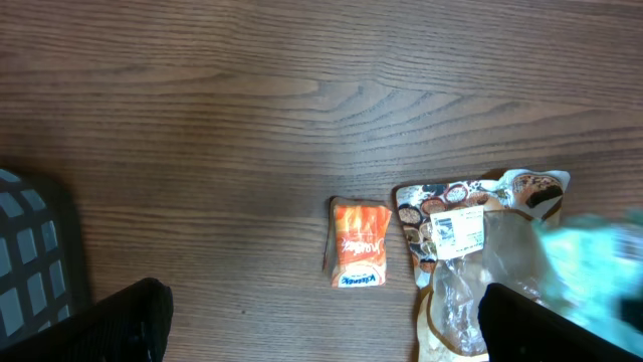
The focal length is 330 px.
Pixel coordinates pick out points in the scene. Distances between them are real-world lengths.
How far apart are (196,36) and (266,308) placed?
0.824ft

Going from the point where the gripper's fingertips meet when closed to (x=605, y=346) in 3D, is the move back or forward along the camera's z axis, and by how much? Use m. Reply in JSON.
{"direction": "back", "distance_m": 0.034}

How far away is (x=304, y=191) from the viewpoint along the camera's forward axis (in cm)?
29.8

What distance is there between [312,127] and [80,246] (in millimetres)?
234

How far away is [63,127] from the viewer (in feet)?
0.907

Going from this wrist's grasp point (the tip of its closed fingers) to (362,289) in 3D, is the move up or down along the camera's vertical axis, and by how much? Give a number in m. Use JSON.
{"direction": "down", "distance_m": 0.070}

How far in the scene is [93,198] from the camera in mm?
286

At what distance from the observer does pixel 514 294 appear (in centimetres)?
8.3

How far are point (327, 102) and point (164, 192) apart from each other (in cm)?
16.5

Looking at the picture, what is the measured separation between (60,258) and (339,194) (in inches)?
8.92

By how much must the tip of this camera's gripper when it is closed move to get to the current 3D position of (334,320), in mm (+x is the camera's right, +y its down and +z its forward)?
(12, 101, 222)

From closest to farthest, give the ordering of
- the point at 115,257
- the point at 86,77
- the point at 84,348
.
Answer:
the point at 84,348, the point at 86,77, the point at 115,257

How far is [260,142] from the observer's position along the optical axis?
11.37 inches

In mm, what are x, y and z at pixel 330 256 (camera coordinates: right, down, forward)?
(6, 66, 290)

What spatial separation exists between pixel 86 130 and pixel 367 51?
0.251 m

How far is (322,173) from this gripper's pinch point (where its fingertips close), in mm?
205

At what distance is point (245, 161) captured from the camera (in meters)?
0.290

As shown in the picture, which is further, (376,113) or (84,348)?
(376,113)

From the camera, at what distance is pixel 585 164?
312 mm

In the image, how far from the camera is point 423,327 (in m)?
0.301

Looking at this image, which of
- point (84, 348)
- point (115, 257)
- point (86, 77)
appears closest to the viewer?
point (84, 348)

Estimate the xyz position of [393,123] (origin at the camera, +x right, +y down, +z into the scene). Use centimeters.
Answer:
(6.3, -5.3, 29.4)

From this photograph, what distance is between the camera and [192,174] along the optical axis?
28.9 centimetres

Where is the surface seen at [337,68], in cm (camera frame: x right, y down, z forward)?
(1.2, -9.8, 28.4)

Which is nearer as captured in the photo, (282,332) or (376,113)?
(376,113)

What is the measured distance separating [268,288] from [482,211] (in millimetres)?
206

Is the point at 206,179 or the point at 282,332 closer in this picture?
the point at 206,179
